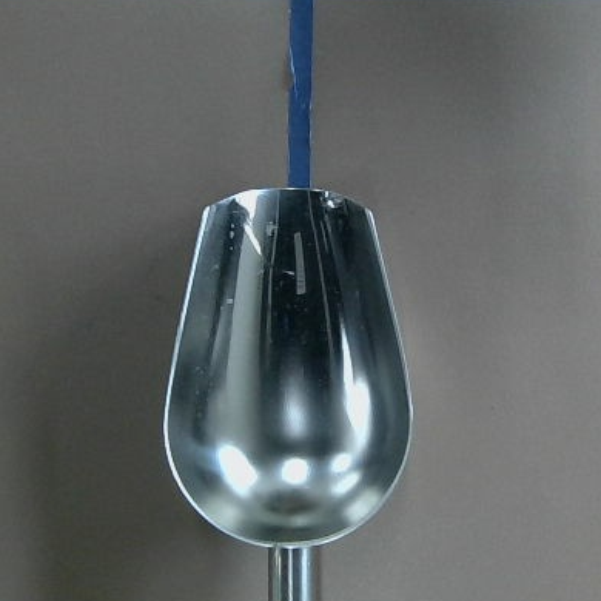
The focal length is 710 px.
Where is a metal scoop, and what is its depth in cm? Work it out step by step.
Position in the image: (290, 409)
Opposite edges: (167, 443), (407, 443)
Size in the image = 407 - 167 = 240 px
Real size ≈ 9.7 cm
Distance from the camera = focal length · real size / size in the image = 710 · 9.7 / 240 = 28.7 cm
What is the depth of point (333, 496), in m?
0.280
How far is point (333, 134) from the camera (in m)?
0.312
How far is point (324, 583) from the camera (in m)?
0.323
